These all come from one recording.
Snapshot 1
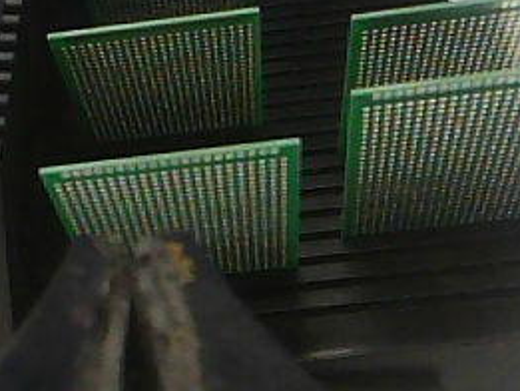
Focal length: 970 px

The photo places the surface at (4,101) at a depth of 9.3 inches.
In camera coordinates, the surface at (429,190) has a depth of 11.2 inches.
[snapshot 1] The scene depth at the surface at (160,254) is 4.5 inches.
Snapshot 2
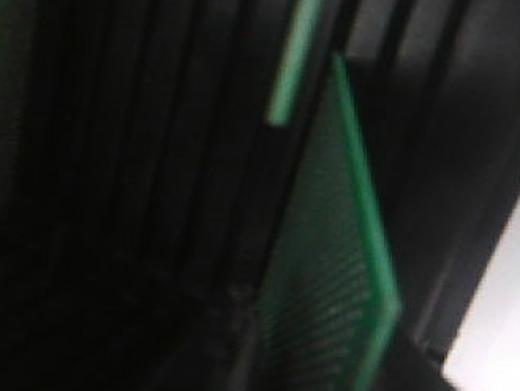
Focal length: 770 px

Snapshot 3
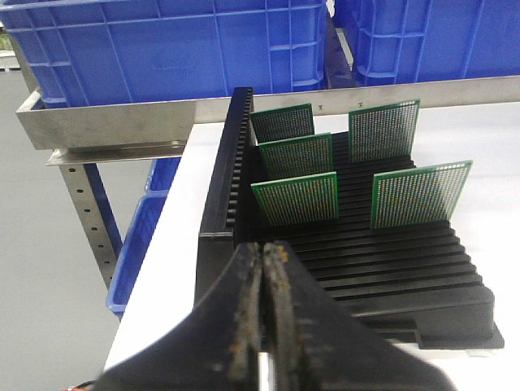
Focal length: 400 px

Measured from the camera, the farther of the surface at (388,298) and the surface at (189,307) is the surface at (189,307).
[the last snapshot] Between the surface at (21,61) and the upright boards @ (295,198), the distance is 24.3 inches.
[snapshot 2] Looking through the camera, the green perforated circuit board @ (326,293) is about 3.6 inches away.
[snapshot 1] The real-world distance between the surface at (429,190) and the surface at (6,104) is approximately 4.7 inches.
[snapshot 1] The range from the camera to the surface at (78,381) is 3.4 inches.
